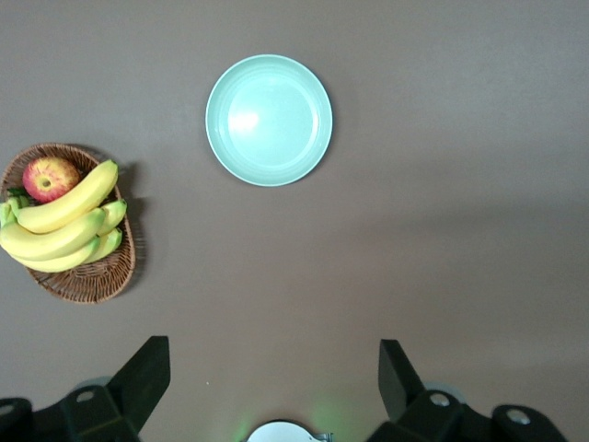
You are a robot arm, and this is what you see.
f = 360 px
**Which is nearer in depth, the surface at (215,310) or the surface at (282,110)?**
surface at (282,110)

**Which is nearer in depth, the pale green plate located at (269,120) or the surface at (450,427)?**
surface at (450,427)

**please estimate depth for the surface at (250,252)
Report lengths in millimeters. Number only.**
634

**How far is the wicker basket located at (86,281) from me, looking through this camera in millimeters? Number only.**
642

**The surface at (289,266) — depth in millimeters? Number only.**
639

